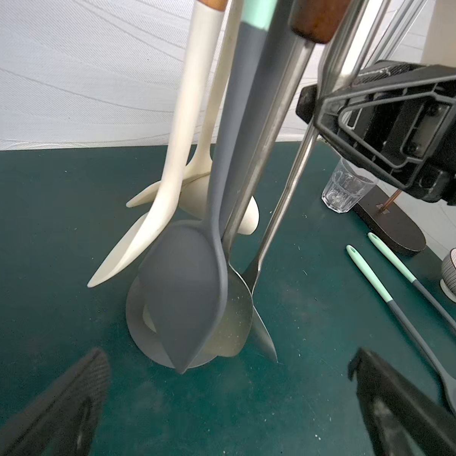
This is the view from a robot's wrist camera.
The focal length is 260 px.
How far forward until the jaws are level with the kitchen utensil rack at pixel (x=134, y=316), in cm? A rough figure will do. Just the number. 15
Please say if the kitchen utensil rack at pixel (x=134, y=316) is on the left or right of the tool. left
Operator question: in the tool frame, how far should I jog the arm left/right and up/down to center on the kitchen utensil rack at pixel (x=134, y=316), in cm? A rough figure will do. left by 11, down by 14
